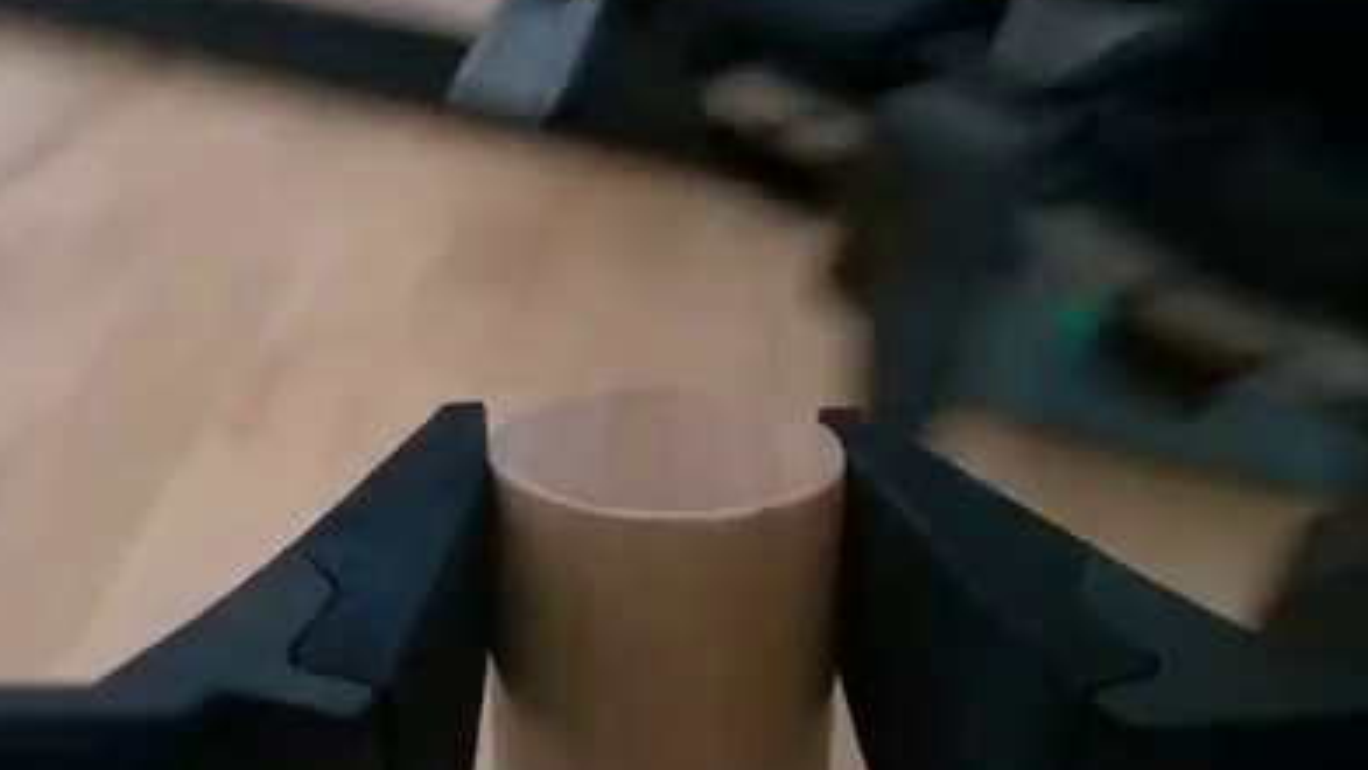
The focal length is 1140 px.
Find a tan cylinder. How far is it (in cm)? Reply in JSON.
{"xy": [603, 656], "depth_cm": 8.6}
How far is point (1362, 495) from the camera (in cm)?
15.8
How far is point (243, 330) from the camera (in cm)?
40.8
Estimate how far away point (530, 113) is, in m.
0.549
